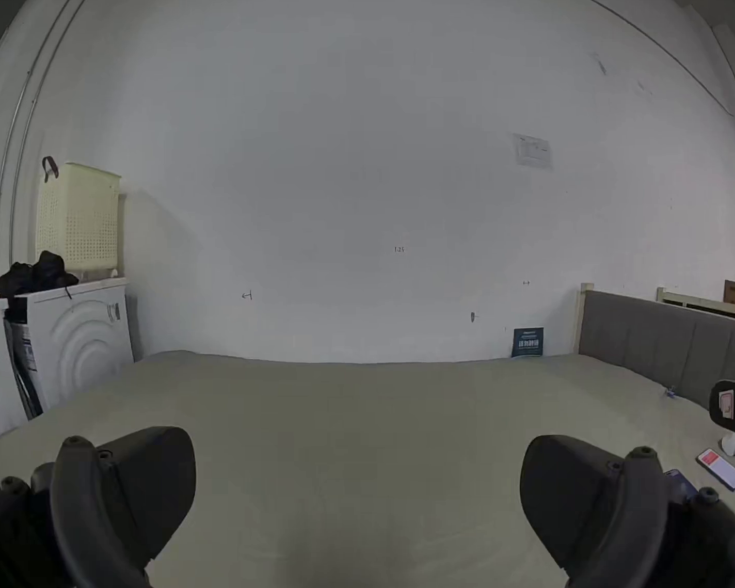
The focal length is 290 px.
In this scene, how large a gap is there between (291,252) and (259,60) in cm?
97.0

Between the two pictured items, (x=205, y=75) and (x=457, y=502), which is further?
(x=205, y=75)

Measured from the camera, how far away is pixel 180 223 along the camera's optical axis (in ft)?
3.68

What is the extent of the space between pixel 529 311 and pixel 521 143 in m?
0.80

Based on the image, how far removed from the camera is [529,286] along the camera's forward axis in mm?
1234

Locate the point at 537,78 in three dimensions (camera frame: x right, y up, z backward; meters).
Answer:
(0.913, 1.153, -1.111)

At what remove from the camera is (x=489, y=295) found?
122.9 centimetres

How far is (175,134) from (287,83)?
584 millimetres

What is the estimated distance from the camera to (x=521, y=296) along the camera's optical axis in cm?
123.7

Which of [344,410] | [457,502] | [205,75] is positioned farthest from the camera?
[205,75]

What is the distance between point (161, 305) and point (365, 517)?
1278 mm

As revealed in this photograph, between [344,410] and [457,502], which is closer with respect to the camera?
[457,502]

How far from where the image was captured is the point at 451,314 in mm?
1227

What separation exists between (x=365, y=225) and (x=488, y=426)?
857mm

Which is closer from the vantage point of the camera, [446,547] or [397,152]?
[446,547]

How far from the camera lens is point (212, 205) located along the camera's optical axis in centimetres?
112.0

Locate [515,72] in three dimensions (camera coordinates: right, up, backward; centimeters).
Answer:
(77.2, 114.6, -110.3)

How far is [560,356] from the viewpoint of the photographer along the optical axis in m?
1.15

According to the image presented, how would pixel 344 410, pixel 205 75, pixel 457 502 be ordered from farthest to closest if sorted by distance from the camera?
pixel 205 75, pixel 344 410, pixel 457 502

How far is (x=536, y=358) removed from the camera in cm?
117.1

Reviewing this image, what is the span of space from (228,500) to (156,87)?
5.883 feet

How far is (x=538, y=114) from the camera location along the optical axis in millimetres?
1138

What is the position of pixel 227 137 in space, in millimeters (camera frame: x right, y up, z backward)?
(-614, 699, -1083)
